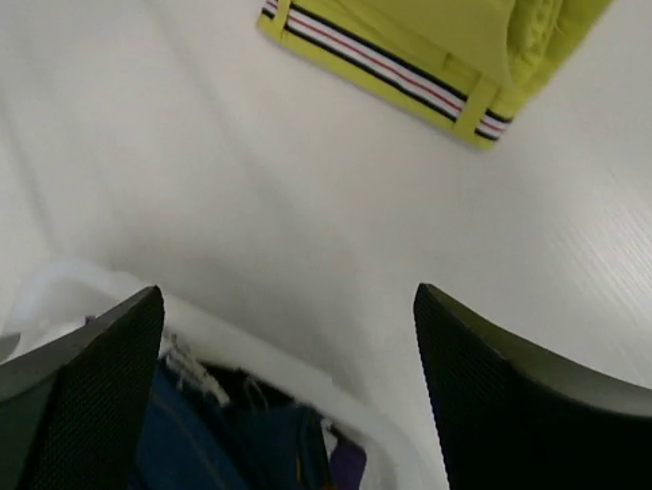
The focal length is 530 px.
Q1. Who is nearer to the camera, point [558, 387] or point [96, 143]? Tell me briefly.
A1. Point [558, 387] is nearer the lens.

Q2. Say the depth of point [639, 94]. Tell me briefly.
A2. Roughly 0.329 m.

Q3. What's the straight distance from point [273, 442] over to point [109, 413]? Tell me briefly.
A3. Somewhere around 0.123 m.

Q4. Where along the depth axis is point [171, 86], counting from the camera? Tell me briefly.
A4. 0.419 m or so.

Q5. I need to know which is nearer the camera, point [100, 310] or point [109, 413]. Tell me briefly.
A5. I'd say point [109, 413].

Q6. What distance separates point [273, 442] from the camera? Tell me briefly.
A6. Its depth is about 0.216 m.

